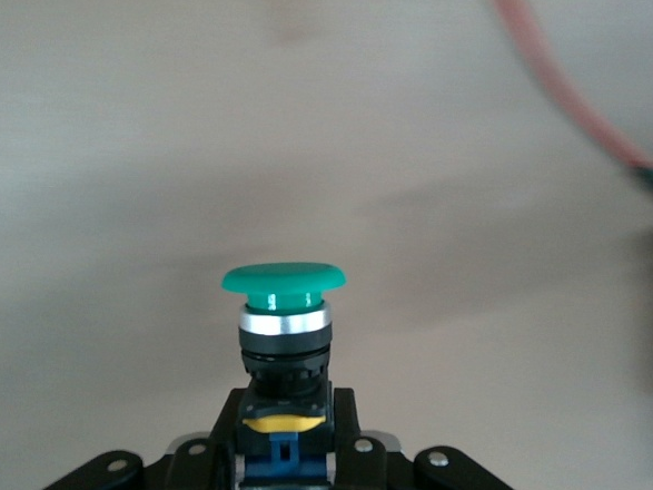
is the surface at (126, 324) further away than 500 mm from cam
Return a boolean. False
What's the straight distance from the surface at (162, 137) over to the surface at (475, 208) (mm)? Roughly 171 mm.
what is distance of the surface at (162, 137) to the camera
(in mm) Roughly 220 mm.
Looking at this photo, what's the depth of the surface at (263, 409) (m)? Roughly 0.118 m.
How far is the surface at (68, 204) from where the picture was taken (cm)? Roughly 22.8 cm.
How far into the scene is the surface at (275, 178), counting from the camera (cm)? Roughly 22.9 cm.
